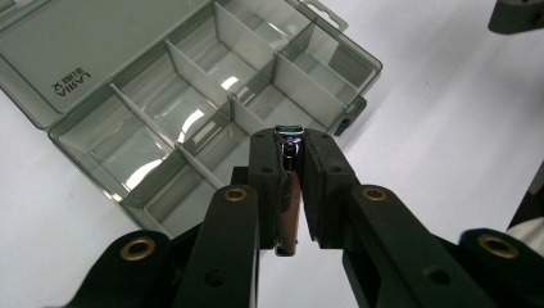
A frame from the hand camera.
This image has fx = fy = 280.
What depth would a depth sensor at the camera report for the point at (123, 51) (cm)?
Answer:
23.2
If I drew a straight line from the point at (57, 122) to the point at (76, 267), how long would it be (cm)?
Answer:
9.7
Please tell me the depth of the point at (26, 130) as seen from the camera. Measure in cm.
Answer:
20.8
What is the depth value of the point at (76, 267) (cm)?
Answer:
18.6
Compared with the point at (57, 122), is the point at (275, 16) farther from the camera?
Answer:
Yes
